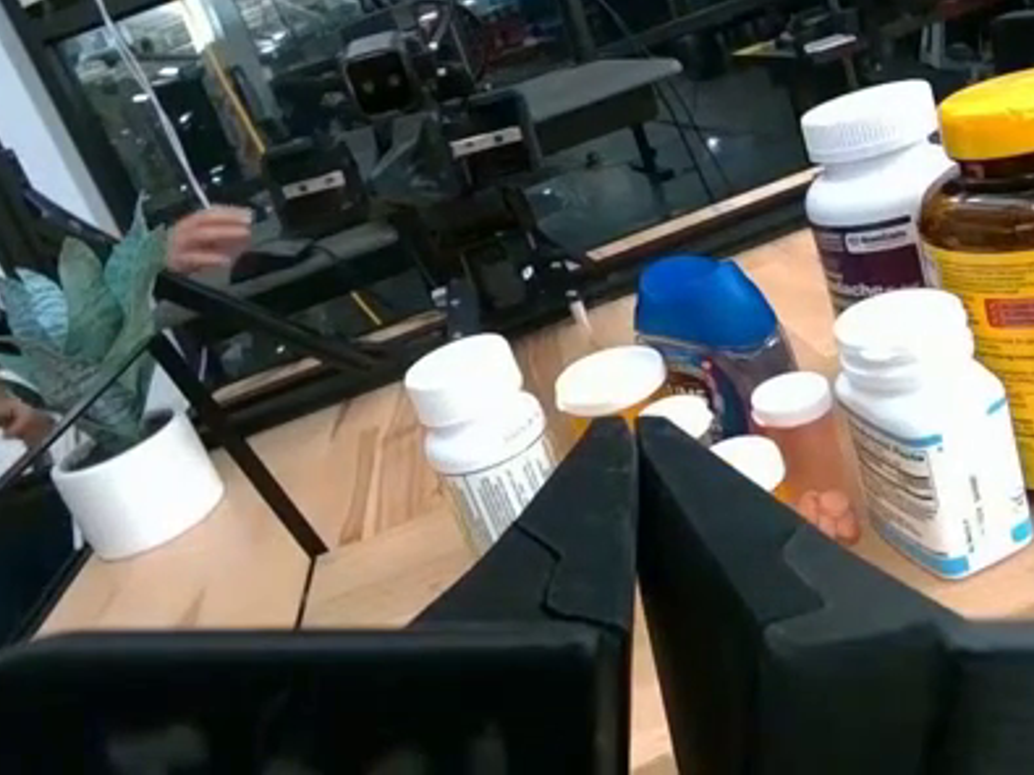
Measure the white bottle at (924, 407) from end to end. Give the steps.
Physical size ≈ 8.9 cm
Edge pixels: (893, 291), (969, 575)
Size in pixels = √((969 - 893)² + (575 - 291)²) = 294 px
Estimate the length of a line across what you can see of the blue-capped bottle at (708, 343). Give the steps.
Physical size ≈ 4.4 cm
Edge pixels: (669, 365), (770, 310)
Size in pixels = √((770 - 669)² + (365 - 310)²) = 115 px
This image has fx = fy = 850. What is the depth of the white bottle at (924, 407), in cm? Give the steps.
Distance from the camera = focal length × physical size / size in pixels = 850 × 8.9 / 294 = 25.7 cm
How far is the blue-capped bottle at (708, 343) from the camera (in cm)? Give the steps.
Distance from the camera = focal length × physical size / size in pixels = 850 × 4.4 / 115 = 32.5 cm
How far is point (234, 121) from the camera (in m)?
3.483
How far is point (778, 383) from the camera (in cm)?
28.8
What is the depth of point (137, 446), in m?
0.579
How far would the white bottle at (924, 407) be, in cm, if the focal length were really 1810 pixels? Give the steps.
Distance from the camera = focal length × physical size / size in pixels = 1810 × 8.9 / 294 = 54.8 cm
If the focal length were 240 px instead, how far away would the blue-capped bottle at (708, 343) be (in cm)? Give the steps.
Distance from the camera = focal length × physical size / size in pixels = 240 × 4.4 / 115 = 9.2 cm
